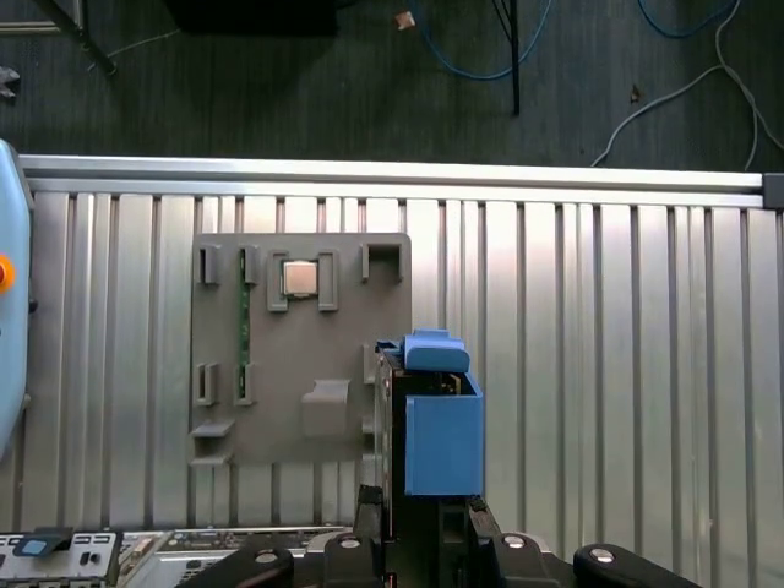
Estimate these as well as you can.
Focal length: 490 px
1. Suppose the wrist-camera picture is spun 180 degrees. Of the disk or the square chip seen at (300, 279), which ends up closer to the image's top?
The disk
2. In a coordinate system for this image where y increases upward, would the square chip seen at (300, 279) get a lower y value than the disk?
No
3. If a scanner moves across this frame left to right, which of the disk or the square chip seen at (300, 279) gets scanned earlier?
The square chip
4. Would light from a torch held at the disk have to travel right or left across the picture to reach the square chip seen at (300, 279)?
Left
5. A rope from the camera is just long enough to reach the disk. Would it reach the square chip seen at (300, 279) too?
No
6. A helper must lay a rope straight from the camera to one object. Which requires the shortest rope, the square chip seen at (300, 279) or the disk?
The disk
